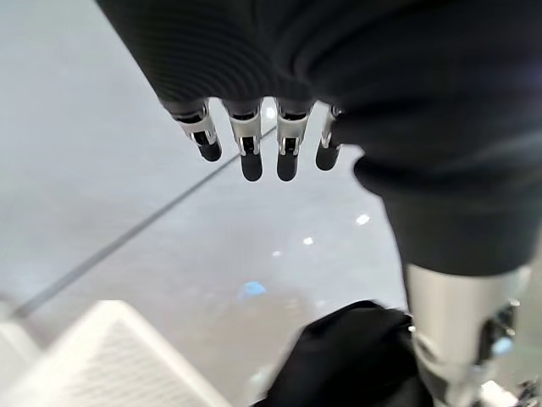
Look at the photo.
Prompt: I'd like the distance from the camera to the spot at 413,19.
A: 4.3 cm
B: 2.5 cm
Response: A

Prompt: Please report the distance between the lens and the spot at 361,147.
A: 3.4 cm
B: 6.7 cm
Response: B

Prompt: Give the depth of the spot at 169,262 relative to the camera.
A: 83.6 cm
B: 46.3 cm
Response: B

Prompt: I'm trying to figure out if the spot at 268,266 or the spot at 160,275 is closer to the camera. Which?
A: the spot at 160,275
B: the spot at 268,266
Response: A

Prompt: Which is the more distant of the spot at 131,145 and the spot at 518,291?
A: the spot at 131,145
B: the spot at 518,291
Response: A

